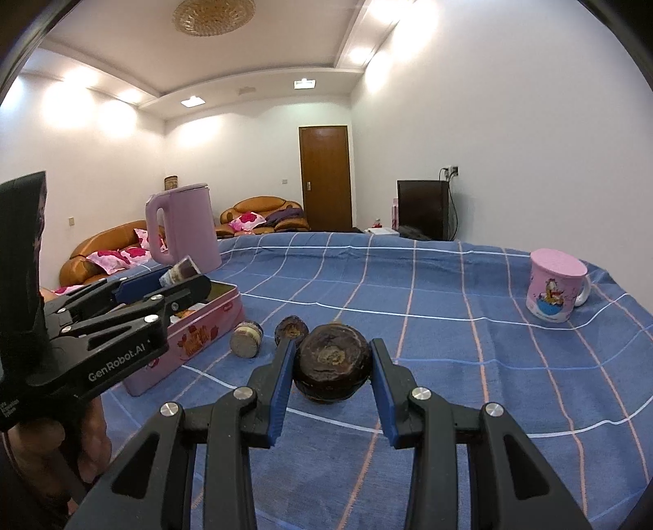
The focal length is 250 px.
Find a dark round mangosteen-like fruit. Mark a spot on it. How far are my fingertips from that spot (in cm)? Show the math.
Where the fingertips would meet: at (331, 349), depth ≈ 12.9 cm
Dark round mangosteen-like fruit: at (333, 363), depth ≈ 10.2 cm
Ahead = object depth - fingertip depth = 10.2 - 12.9 = -2.7 cm
Right of the fingertips ≈ 0.1 cm
Down from the fingertips ≈ -0.1 cm
Straight-line distance = √(ahead² + right² + down²) = √((-2.7)² + 0.1² + (-0.1)²) = 2.7 cm
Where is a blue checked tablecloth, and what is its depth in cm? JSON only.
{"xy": [408, 285], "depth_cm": 40.8}
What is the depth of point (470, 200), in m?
1.38
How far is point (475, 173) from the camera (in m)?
1.26
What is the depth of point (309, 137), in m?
3.98
